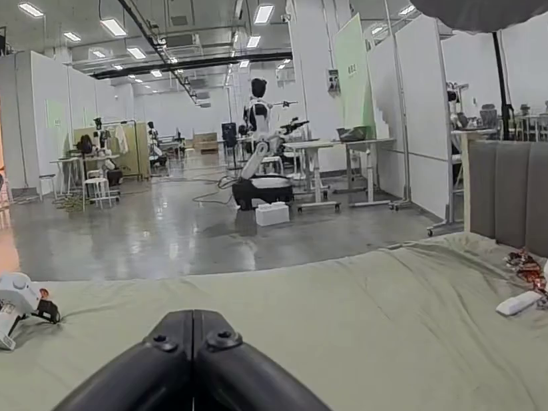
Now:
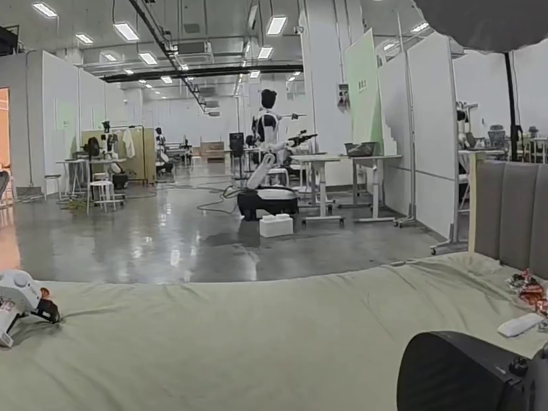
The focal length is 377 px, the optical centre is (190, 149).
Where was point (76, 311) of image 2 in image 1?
[76, 310]
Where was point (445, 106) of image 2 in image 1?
[436, 87]
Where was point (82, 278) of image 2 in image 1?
[81, 276]
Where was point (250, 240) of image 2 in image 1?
[246, 229]
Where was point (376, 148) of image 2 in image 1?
[368, 132]
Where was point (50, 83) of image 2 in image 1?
[40, 83]
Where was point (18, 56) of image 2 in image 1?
[7, 58]
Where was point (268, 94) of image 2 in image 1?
[258, 83]
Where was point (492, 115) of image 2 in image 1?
[483, 95]
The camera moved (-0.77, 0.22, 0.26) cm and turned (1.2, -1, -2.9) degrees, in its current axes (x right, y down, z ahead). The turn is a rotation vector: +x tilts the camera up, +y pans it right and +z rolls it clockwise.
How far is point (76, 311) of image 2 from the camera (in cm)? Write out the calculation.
In image 1: (76, 310)
Lens distortion: too large to triangulate
Depth ≈ 102.3 cm
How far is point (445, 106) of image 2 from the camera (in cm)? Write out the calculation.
In image 1: (436, 87)
Lens distortion: too large to triangulate
Depth ≈ 259.5 cm
